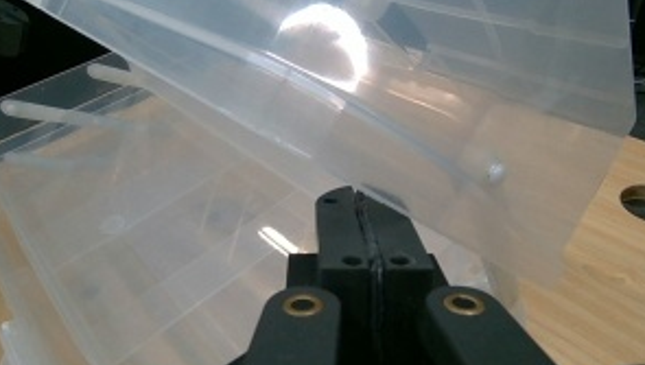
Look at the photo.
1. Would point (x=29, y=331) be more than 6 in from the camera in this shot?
yep
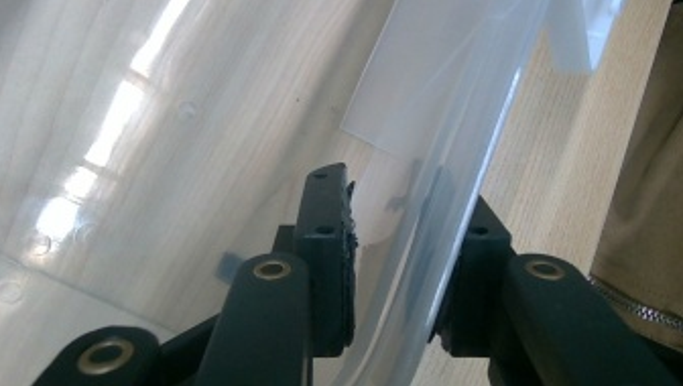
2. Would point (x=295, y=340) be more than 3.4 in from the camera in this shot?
nope
